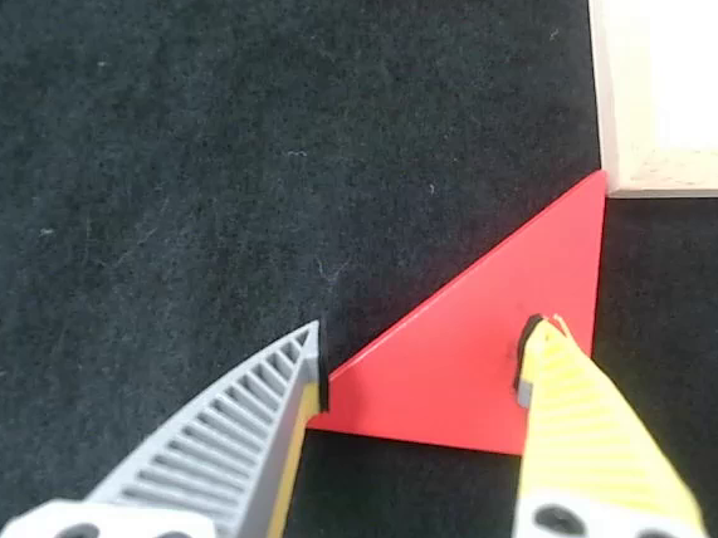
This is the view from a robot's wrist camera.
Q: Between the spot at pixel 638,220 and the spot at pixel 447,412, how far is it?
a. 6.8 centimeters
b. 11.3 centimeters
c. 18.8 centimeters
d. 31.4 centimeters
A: a
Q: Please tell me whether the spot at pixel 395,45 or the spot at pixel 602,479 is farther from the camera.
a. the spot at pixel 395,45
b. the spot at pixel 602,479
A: a
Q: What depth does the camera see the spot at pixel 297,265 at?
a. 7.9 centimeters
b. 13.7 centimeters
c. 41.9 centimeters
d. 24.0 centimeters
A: b
